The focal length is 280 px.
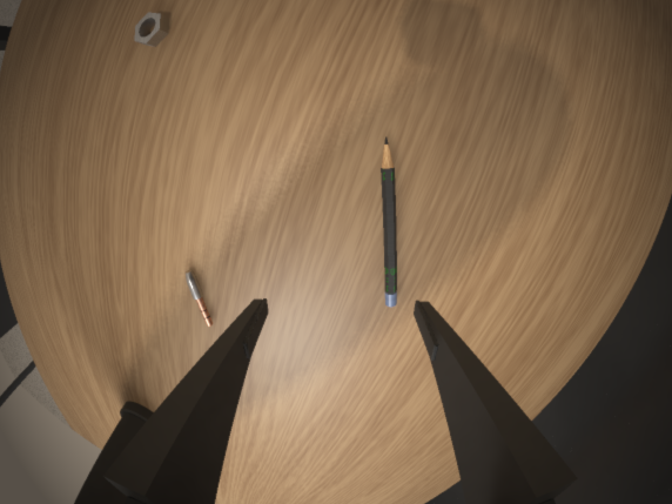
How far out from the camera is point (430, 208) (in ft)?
0.639

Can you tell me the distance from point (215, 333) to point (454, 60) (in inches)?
11.84

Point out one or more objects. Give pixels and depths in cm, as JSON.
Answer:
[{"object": "pencil", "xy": [389, 227], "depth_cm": 19.3}, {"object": "nut", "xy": [147, 27], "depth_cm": 14.1}, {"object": "plug", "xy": [197, 295], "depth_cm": 22.1}]

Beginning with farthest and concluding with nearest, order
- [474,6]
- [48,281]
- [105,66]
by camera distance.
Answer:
[48,281] > [105,66] > [474,6]

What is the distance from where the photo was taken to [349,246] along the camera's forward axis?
0.684 feet

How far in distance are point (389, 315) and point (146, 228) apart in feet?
0.734

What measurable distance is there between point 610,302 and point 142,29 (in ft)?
1.757

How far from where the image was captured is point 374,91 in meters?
0.167

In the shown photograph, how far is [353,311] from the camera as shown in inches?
9.04

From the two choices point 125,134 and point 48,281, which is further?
point 48,281

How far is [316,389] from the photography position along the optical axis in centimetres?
26.8

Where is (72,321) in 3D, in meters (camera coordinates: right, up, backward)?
(-0.367, -0.093, -0.266)

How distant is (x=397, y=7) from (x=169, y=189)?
8.54 inches

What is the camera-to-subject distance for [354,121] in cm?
17.5

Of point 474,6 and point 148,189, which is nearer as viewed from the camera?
point 474,6

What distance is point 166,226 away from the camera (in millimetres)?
209

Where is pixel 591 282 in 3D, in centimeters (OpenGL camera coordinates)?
(26.5, -3.1, -21.0)

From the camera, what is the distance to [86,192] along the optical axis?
0.653ft
